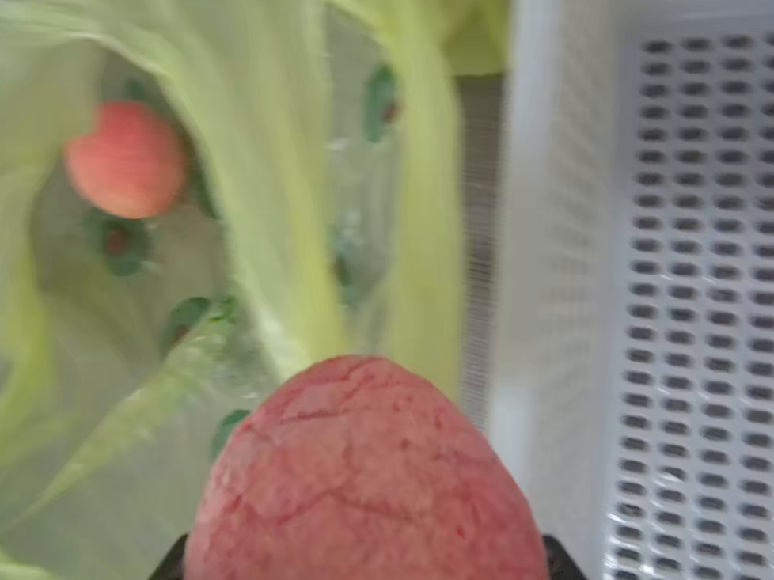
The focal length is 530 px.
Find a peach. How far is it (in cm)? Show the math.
Position in the image: (368, 519)
Endpoints: (187, 543), (543, 543)
Span in pixels = 543 − 187 = 356 px
Actual span ≈ 5.0 cm
Depth = focal length × actual span ÷ span in pixels = 530 × 5.0 ÷ 356 = 7.4 cm
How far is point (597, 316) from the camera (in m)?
0.241
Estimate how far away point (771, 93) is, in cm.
22.7
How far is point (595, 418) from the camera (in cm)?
24.4
